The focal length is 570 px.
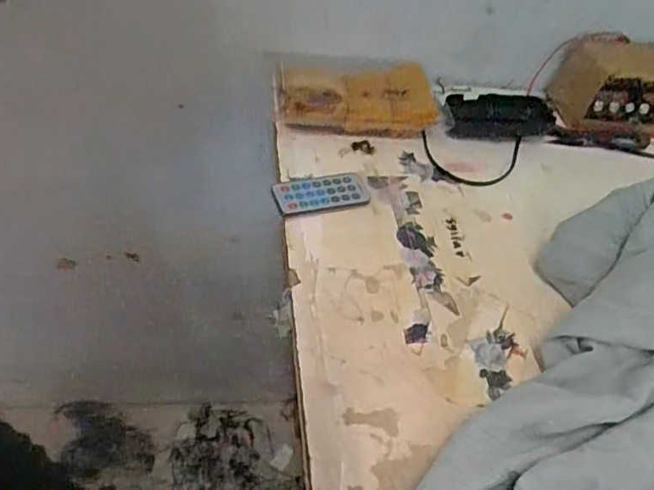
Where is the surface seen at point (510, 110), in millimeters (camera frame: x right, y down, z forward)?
(187, -137, 595)

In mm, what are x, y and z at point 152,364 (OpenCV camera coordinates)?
(-324, 221, 1050)

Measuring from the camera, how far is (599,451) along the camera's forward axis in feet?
1.18

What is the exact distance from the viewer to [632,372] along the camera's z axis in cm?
39.7

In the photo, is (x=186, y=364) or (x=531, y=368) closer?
(x=531, y=368)

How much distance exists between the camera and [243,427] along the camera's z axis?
3.685ft

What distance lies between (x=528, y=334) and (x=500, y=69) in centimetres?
35.4

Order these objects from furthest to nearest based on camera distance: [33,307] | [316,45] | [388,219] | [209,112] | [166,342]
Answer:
[166,342] > [33,307] > [209,112] > [316,45] > [388,219]

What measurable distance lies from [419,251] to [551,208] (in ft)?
0.48

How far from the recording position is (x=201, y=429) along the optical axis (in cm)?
110.8

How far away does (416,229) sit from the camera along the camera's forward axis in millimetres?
494

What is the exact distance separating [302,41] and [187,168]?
0.25 metres

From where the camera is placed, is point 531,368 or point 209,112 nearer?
point 531,368

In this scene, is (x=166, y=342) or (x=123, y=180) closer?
(x=123, y=180)

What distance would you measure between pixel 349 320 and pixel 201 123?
1.200 feet

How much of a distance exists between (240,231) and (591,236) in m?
0.50

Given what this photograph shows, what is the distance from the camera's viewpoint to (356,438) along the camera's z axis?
1.203 ft

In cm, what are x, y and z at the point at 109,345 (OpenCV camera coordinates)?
(-38.5, 17.7, 99.7)

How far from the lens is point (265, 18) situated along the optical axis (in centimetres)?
50.5

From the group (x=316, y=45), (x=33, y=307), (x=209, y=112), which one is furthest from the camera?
(x=33, y=307)

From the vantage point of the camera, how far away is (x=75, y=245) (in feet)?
2.66

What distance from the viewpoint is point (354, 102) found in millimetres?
550

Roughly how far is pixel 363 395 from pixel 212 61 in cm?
39.5
